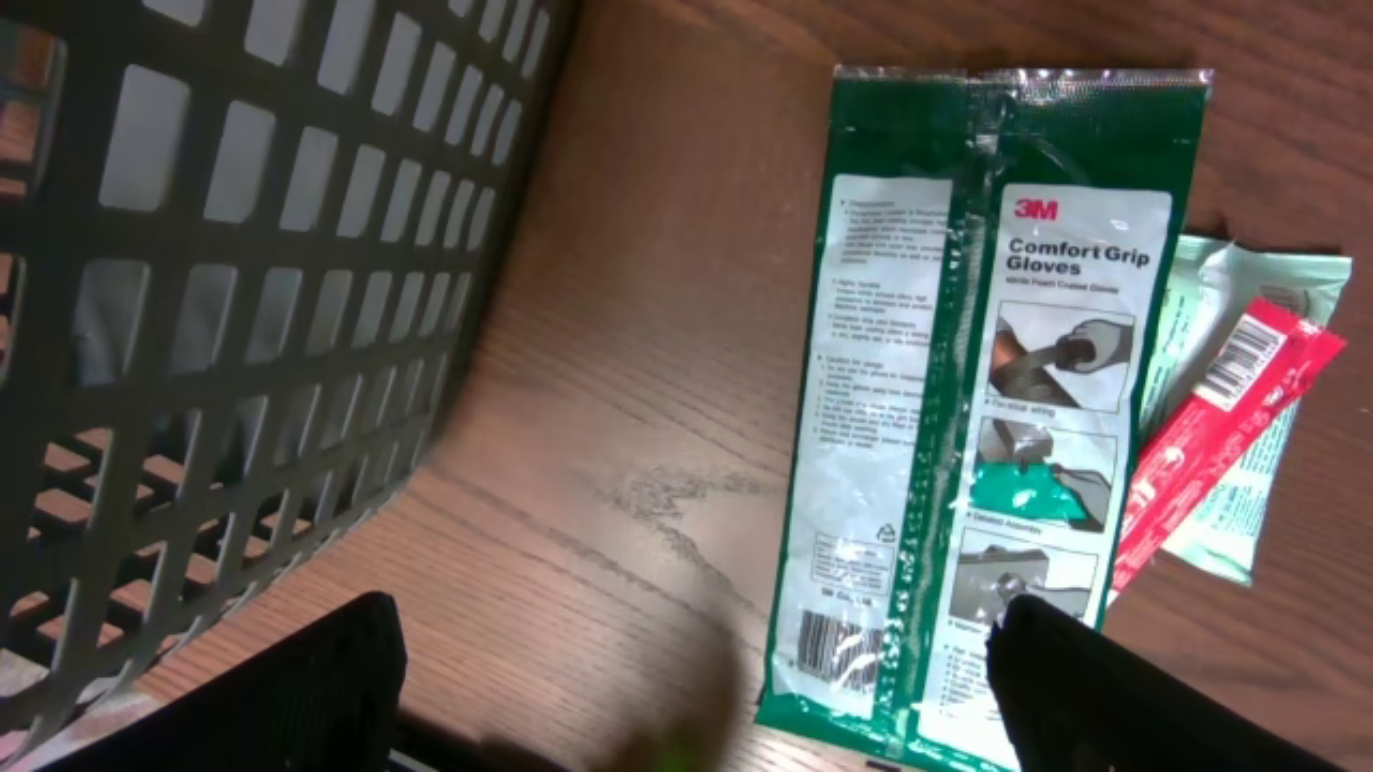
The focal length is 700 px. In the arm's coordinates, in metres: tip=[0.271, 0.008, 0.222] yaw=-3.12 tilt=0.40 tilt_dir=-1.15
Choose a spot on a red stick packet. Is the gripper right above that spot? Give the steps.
Red stick packet: pixel (1279, 350)
Spot straight below the gripper: (767, 420)
Error right in the picture ≈ 0.182 m
Error up in the picture ≈ 0.036 m
Picture right, in the arm's axes = (cos(yaw), sin(yaw)) = (cos(-3.12), sin(-3.12)) = (-1.000, -0.022)
Picture up, in the arm's axes = (-sin(yaw), cos(yaw)) = (0.022, -1.000)
Move = error right * picture right + error up * picture up = 0.182 * (-1.000, -0.022) + 0.036 * (0.022, -1.000) = (-0.181, -0.040) m
Target = tip + move = (0.271, 0.008) + (-0.181, -0.040) = (0.090, -0.032) m
Length of the move = sqrt((-0.181)^2 + (-0.040)^2) = 0.185 m
Lined up (within 0.02 m)? 0.185 >= 0.02, so no
